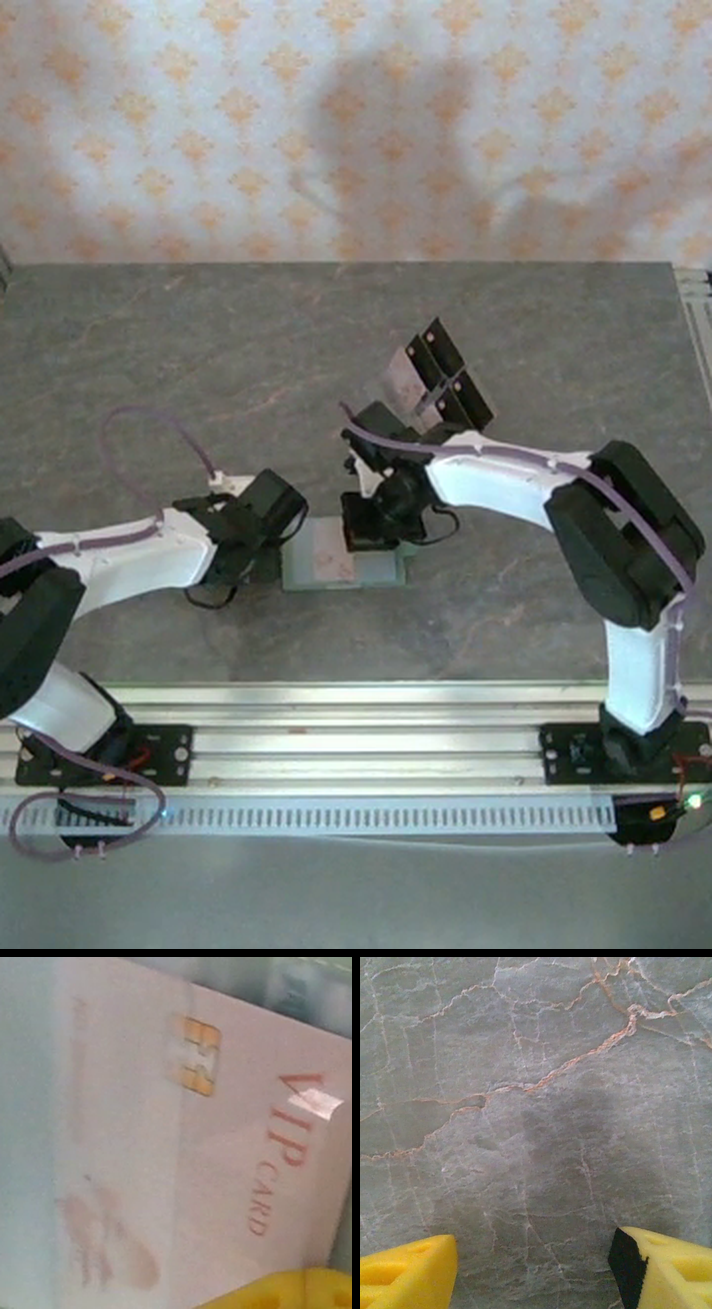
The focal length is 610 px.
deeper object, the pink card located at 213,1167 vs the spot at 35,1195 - the spot at 35,1195
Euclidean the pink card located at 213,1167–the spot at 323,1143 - 21 millimetres
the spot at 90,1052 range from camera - 108 millimetres
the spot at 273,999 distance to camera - 85 millimetres
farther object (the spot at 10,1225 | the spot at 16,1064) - the spot at 10,1225
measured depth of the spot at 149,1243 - 120 millimetres
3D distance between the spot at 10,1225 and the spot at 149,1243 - 40 millimetres
